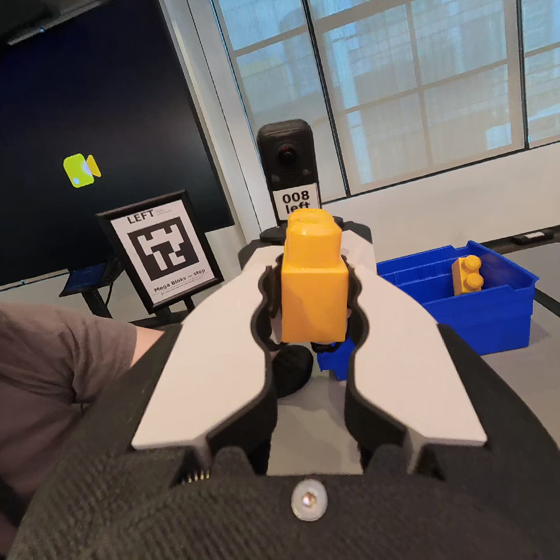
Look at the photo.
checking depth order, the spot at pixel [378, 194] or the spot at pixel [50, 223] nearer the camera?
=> spot at pixel [50, 223]
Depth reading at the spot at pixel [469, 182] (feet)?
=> 8.3
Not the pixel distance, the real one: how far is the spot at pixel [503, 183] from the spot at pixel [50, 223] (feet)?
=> 10.6
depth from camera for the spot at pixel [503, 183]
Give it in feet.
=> 8.1
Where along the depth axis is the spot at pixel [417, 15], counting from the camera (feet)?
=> 7.6
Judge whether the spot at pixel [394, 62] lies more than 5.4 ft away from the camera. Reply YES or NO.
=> YES
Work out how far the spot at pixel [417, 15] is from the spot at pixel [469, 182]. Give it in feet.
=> 4.4
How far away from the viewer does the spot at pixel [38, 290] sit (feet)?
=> 10.2
